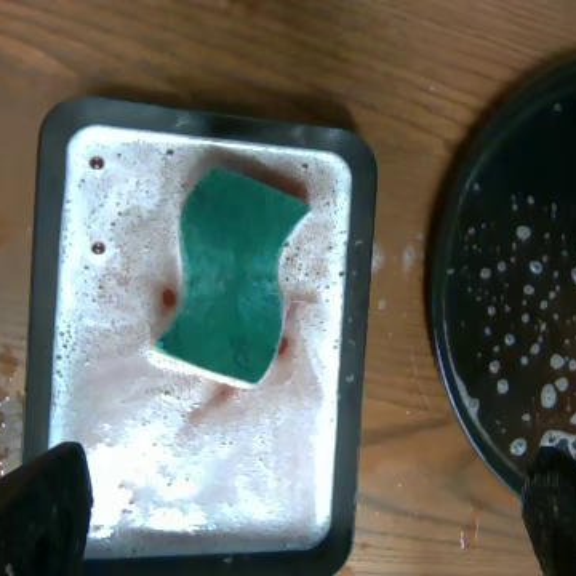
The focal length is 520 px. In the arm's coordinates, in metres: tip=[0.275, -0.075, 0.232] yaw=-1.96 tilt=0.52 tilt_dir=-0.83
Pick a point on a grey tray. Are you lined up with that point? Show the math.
Grey tray: pixel (48, 320)
Where the gripper would land: (219, 348)
Gap right in the picture ≈ -0.096 m
Gap up in the picture ≈ 0.015 m
Picture right, in the arm's axes = (cos(yaw), sin(yaw)) = (cos(-1.96), sin(-1.96)) = (-0.379, -0.925)
Picture up, in the arm's axes = (-sin(yaw), cos(yaw)) = (0.925, -0.379)
Move = gap right * picture right + gap up * picture up = -0.096 * (-0.379, -0.925) + 0.015 * (0.925, -0.379) = (0.050, 0.083) m
New position = tip + move = (0.275, -0.075) + (0.050, 0.083) = (0.325, 0.008) m
Length of the move = sqrt(0.050^2 + 0.083^2) = 0.097 m
Lined up (within 0.02 m)? 0.097 >= 0.02, so no
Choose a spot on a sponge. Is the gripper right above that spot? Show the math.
Sponge: pixel (228, 276)
Where the gripper would land: (219, 348)
Gap right in the picture ≈ 0.004 m
Gap up in the picture ≈ 0.042 m
Picture right, in the arm's axes = (cos(yaw), sin(yaw)) = (cos(-1.96), sin(-1.96)) = (-0.379, -0.925)
Picture up, in the arm's axes = (-sin(yaw), cos(yaw)) = (0.925, -0.379)
Move = gap right * picture right + gap up * picture up = 0.004 * (-0.379, -0.925) + 0.042 * (0.925, -0.379) = (0.037, -0.020) m
New position = tip + move = (0.275, -0.075) + (0.037, -0.020) = (0.312, -0.095) m
Length of the move = sqrt(0.037^2 + (-0.020)^2) = 0.042 m
Lined up (within 0.02 m)? 0.042 >= 0.02, so no
